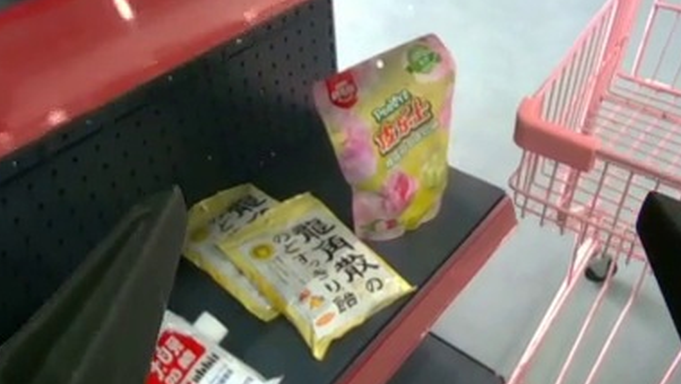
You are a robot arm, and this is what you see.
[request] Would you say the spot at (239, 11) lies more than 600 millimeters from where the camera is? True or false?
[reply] False.
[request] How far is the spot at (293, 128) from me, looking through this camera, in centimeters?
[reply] 81.7 centimeters.
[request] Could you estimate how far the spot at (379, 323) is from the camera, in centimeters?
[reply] 59.3 centimeters.
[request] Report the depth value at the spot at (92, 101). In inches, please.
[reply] 9.0 inches.
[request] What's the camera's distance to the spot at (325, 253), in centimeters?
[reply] 64.2 centimeters.
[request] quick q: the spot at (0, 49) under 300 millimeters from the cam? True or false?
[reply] True.
